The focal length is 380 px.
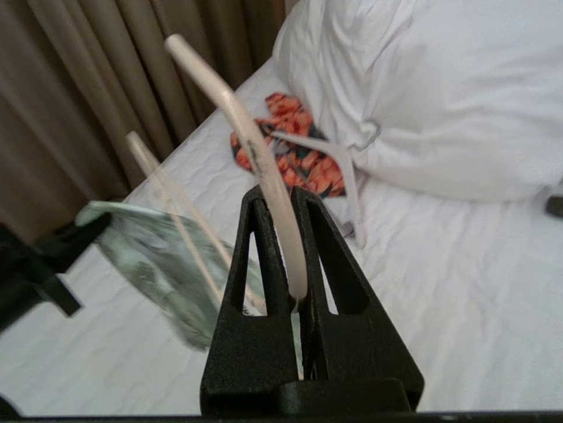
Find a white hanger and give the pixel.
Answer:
(343,155)

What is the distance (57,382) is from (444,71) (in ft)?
3.464

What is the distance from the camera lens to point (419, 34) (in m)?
0.837

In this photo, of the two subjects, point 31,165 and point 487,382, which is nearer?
point 487,382

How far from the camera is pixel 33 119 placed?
146.9 centimetres

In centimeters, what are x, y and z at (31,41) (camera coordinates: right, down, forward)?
(-97.5, -66.4, 138.8)

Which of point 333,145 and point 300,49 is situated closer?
point 333,145

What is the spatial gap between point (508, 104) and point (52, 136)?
1649mm

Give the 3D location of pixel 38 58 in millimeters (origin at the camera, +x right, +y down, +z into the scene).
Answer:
(-972, -611, 1423)

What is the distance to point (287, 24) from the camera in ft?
4.121

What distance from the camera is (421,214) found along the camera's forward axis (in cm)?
92.2

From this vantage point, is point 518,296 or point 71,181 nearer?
point 518,296

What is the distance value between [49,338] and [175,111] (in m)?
1.239

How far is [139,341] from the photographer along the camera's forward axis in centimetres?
80.7

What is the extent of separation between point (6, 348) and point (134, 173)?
1.072m

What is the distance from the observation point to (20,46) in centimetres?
136.3

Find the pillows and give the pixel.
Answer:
[463, 88]

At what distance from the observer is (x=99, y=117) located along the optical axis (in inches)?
63.72

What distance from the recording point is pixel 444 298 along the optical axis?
79.0 cm
